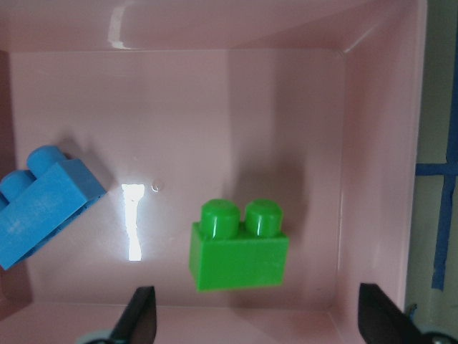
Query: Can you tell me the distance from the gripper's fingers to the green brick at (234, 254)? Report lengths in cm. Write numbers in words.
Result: Four centimetres
